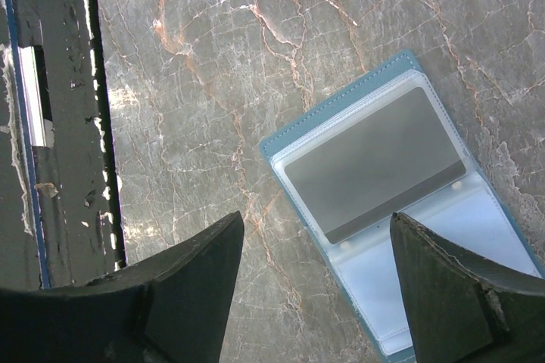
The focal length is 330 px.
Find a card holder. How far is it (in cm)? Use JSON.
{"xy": [371, 159], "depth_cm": 17.7}
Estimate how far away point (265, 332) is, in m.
0.21
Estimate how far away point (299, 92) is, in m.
0.20
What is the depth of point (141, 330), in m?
0.06
